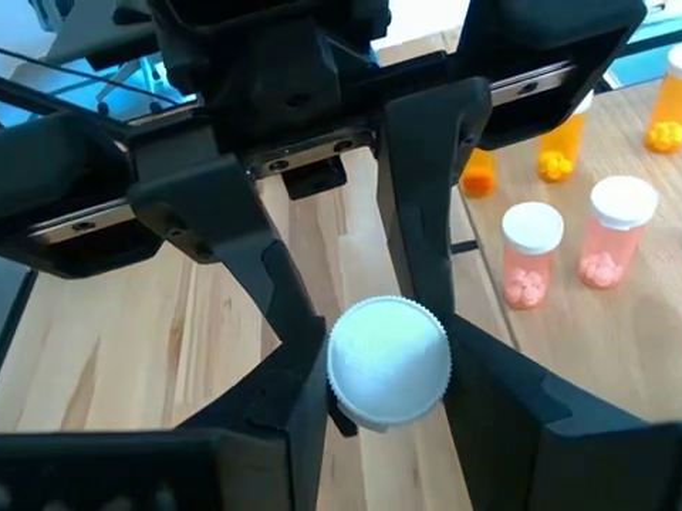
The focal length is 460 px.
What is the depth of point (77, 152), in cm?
10.7
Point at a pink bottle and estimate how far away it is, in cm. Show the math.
Location: (530, 222)
Edge pixels: (503, 255), (551, 255)
Size in the image = 551 - 503 = 48 px
Actual size ~ 2.1 cm
Distance = focal length * actual size / size in the image = 460 * 2.1 / 48 = 20.1 cm
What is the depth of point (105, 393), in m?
0.461
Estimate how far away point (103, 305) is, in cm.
53.4
